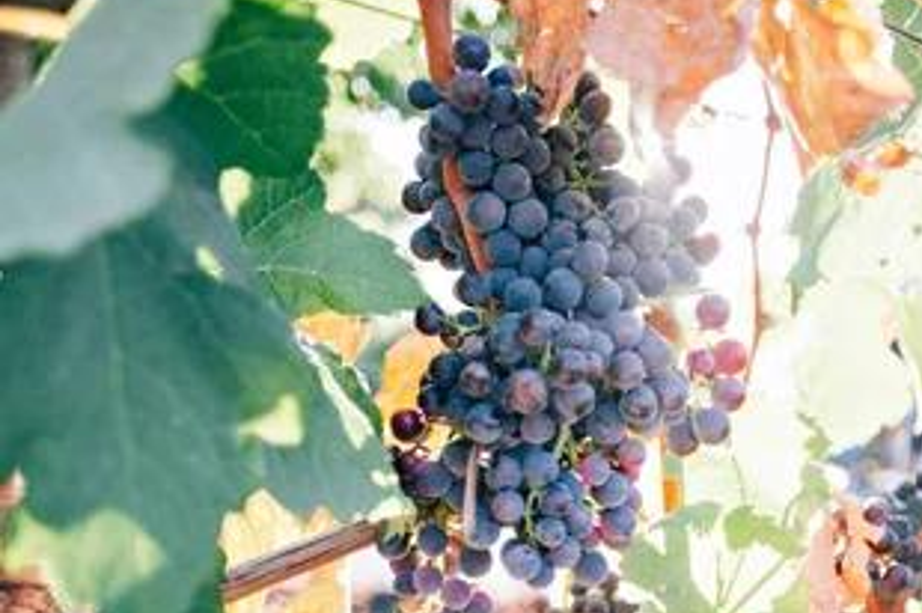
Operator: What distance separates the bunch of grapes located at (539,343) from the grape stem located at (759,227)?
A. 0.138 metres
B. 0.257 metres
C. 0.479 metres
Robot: A
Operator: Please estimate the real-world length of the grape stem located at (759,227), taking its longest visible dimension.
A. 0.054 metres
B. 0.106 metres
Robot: B
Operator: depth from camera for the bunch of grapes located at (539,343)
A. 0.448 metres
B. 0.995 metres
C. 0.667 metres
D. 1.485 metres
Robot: A
